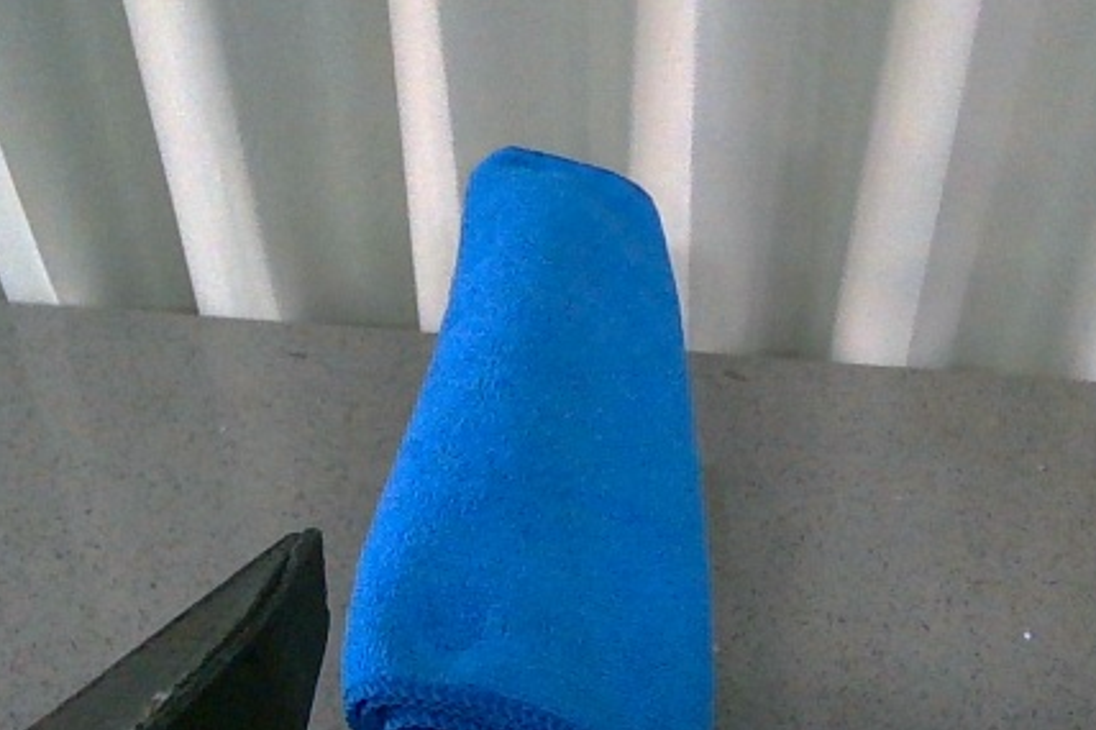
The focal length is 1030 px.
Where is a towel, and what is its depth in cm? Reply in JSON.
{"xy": [546, 503], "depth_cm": 31.4}
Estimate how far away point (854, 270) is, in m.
0.663
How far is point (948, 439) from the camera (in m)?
0.608
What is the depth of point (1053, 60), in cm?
58.6
